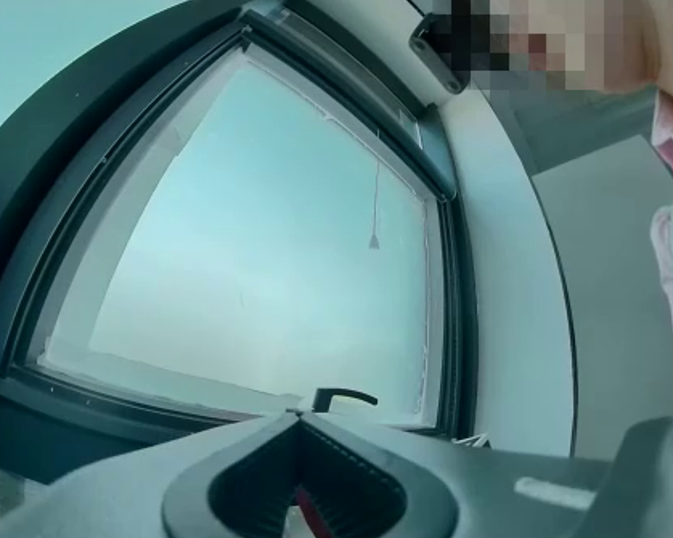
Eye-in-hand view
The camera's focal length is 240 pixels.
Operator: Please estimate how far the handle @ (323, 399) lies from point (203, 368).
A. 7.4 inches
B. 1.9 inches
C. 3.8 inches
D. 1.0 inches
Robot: A.
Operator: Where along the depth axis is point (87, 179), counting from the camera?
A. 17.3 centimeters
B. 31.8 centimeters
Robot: A.
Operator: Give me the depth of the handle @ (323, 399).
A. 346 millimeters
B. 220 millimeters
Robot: A.
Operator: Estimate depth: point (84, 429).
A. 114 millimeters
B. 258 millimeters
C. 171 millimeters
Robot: A.
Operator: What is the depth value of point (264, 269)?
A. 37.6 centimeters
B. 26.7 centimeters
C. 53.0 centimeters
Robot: A.
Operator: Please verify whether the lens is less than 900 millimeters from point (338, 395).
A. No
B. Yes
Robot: B.
